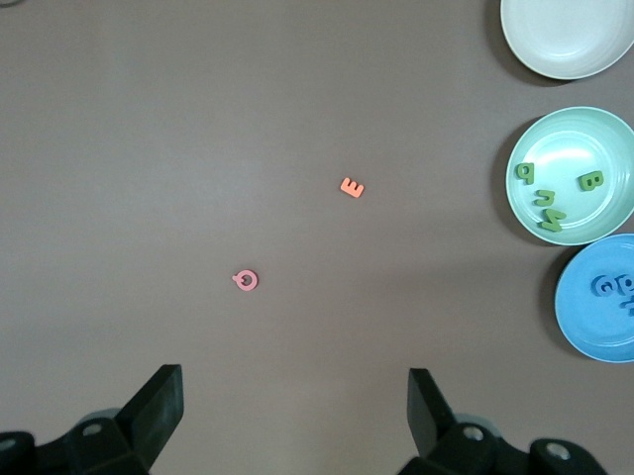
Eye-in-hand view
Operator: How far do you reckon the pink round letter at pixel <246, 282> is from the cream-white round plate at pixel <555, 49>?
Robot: About 0.571 m.
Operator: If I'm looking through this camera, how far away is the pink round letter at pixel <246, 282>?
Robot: About 0.602 m.
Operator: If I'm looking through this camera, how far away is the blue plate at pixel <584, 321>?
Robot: About 0.588 m.
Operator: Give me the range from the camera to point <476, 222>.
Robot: About 0.584 m.
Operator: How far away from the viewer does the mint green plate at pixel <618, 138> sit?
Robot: About 0.547 m.
